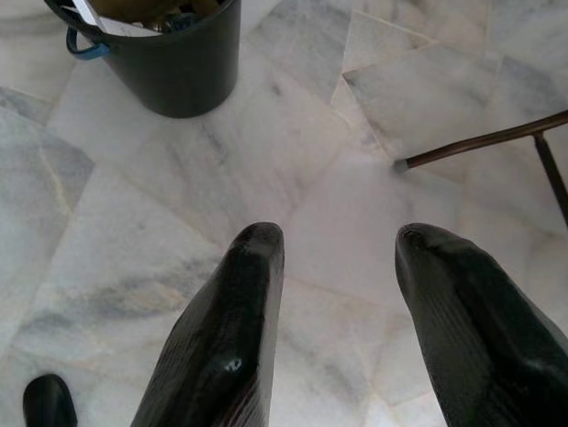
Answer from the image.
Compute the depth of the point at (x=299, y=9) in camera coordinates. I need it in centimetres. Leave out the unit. 80.9
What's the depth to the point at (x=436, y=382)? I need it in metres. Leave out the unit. 0.081
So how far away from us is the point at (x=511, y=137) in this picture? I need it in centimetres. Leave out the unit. 69.5
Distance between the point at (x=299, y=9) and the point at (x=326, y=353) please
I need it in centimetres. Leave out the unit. 71.5
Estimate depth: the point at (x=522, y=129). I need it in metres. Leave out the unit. 0.684
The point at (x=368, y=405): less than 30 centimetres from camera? No.
